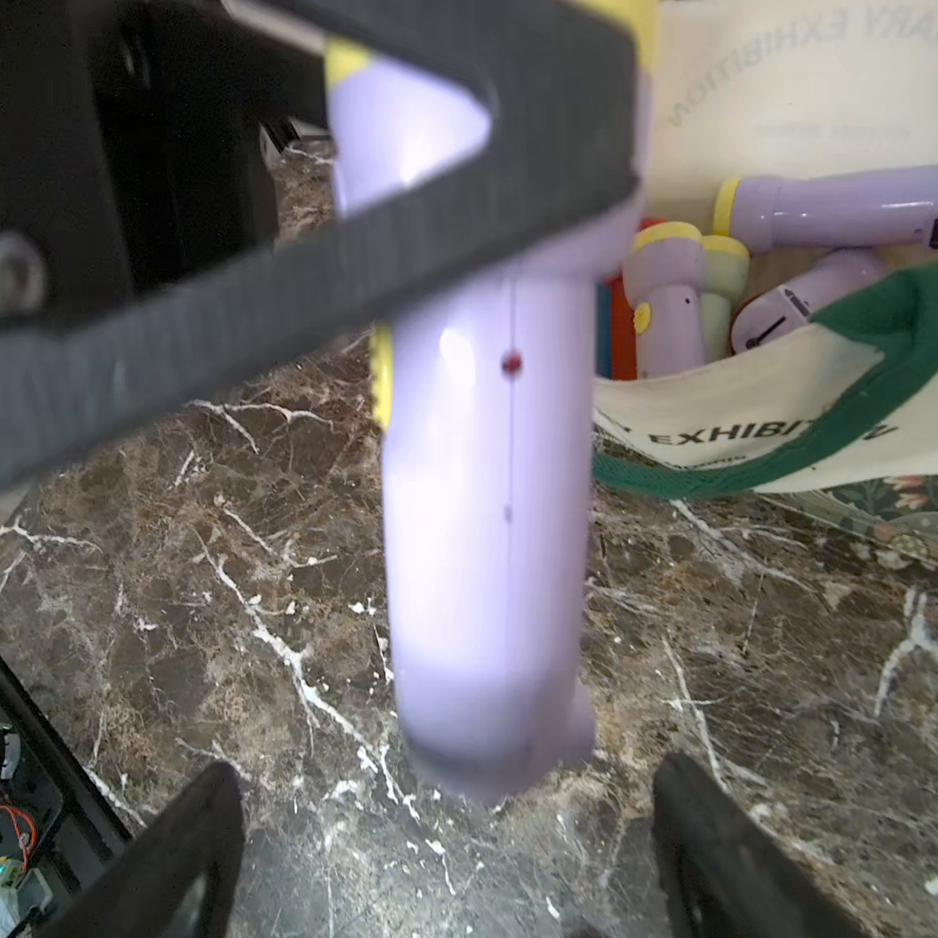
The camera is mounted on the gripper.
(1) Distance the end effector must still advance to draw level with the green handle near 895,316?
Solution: Around 8.2 centimetres to go.
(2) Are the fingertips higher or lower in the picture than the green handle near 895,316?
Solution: The fingertips are lower in the picture.
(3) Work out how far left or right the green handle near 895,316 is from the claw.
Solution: Best guess: 11.6 centimetres to the right.
